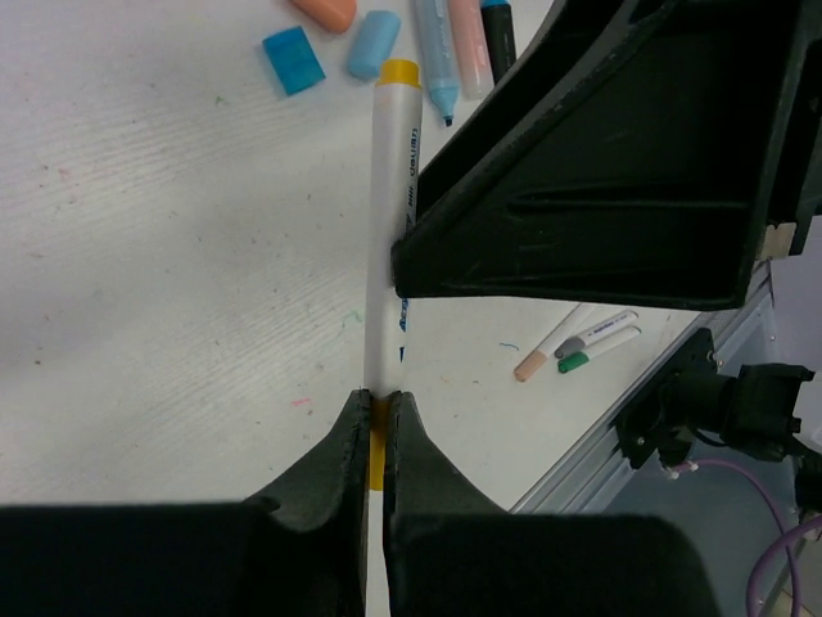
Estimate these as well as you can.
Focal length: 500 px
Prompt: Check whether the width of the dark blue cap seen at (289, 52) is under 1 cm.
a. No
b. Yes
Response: a

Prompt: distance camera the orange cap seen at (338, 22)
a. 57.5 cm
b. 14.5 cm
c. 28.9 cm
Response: c

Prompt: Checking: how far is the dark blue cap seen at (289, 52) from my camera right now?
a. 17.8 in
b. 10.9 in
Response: b

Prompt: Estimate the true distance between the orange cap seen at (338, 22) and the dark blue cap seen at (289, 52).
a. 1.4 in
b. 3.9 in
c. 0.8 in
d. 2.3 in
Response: a

